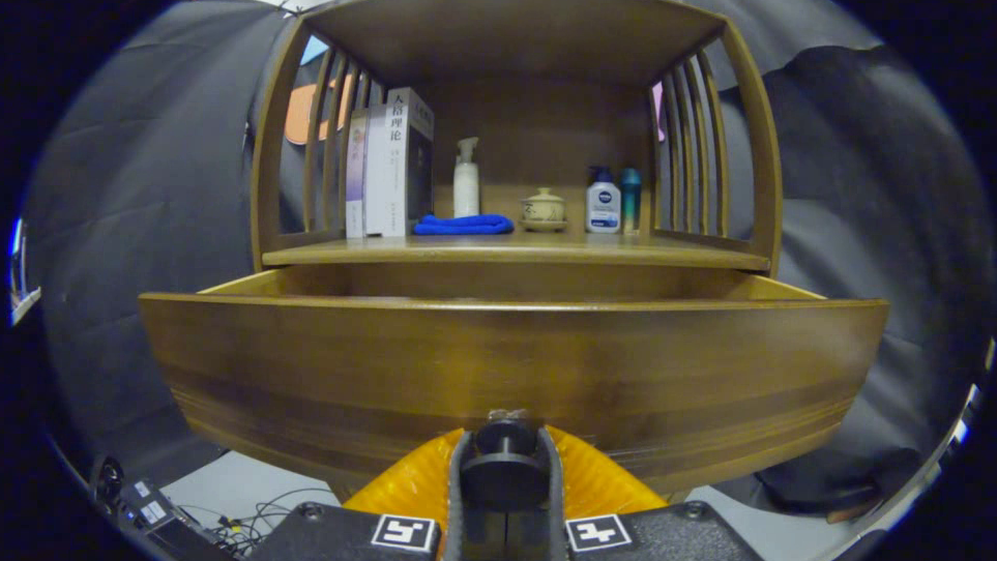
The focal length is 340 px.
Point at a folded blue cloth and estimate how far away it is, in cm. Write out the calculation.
Pixel: (464, 225)
Edge pixels: (415, 225), (514, 225)
Size in pixels = 514 − 415 = 99 px
Physical size ≈ 14.4 cm
Distance from the camera = focal length × physical size ÷ size in pixels = 340 × 14.4 ÷ 99 = 49.5 cm
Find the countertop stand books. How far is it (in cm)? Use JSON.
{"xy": [386, 168], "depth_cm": 43.3}
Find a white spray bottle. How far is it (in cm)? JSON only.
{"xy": [467, 179], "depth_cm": 54.5}
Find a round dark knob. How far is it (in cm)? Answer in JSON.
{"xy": [502, 468], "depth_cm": 10.6}
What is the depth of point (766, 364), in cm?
14.8
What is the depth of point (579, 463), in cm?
11.1
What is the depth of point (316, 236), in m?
0.399
